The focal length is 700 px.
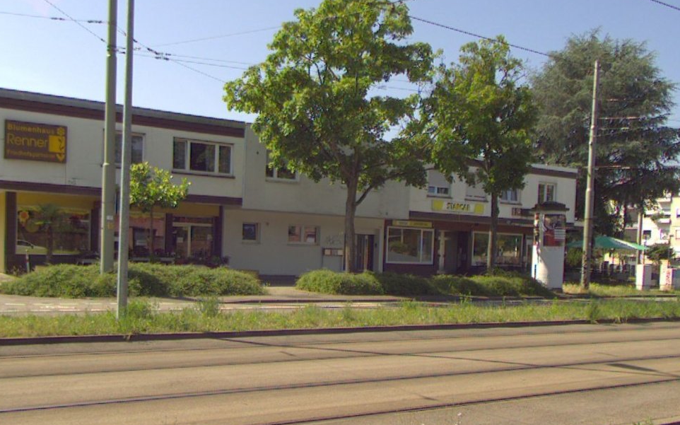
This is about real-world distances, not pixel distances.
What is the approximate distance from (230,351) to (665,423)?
5561 mm

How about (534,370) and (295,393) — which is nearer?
(295,393)

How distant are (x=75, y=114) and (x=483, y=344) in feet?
68.3

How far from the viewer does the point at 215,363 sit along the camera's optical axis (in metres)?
8.96

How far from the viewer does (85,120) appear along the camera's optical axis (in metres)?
27.6

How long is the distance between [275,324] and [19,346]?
4591 mm

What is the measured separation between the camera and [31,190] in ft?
92.1

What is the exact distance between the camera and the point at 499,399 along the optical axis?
7750 mm

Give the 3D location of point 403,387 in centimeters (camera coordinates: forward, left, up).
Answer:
(805, -72, -194)

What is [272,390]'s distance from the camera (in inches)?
293

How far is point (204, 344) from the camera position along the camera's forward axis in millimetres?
10476

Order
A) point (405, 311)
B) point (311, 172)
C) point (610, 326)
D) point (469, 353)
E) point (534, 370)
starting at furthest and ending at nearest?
point (311, 172) → point (610, 326) → point (405, 311) → point (469, 353) → point (534, 370)

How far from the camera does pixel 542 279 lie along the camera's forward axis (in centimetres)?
3404

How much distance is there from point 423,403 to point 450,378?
168 centimetres

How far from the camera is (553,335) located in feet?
46.1

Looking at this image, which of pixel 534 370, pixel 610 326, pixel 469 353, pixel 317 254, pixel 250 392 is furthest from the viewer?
pixel 317 254

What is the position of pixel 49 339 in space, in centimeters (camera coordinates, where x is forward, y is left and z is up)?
(992, 437, -182)

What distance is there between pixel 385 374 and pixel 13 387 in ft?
14.7

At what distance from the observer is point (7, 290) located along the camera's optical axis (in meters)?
19.4

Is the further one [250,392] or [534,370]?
[534,370]

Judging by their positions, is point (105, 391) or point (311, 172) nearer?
point (105, 391)

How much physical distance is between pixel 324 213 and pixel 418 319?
2262 cm

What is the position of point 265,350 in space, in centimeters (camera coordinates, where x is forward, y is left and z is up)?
(1025, 112, -198)
